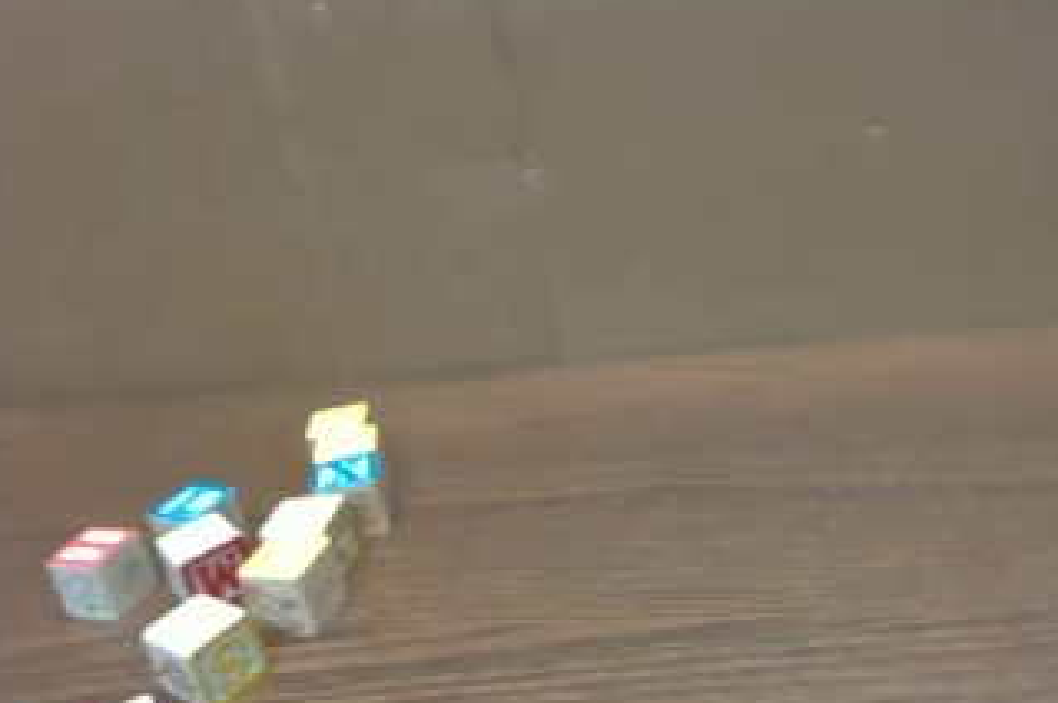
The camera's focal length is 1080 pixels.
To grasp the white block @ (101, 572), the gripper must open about 4 cm.
